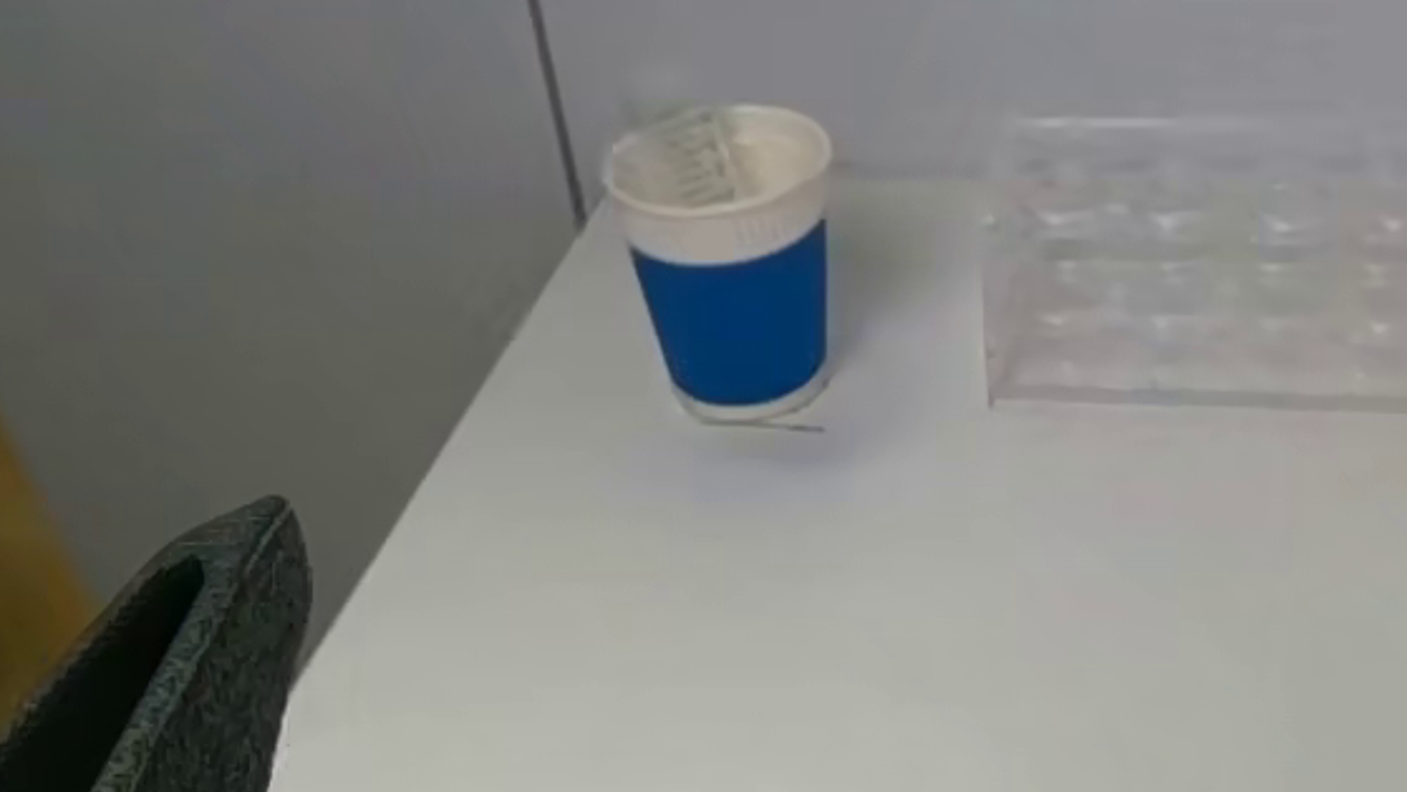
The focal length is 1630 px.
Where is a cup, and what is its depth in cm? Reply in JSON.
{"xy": [724, 253], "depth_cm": 55.2}
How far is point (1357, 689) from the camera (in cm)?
47.1
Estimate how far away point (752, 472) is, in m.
0.585
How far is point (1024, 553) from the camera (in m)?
0.533
